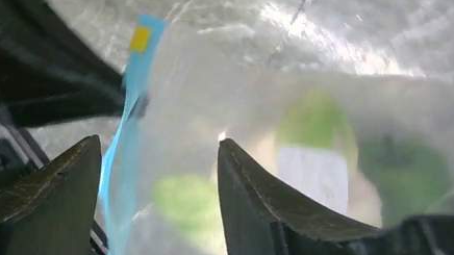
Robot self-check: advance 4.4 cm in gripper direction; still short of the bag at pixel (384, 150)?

yes

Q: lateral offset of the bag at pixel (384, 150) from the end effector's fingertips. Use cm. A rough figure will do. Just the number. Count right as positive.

+18

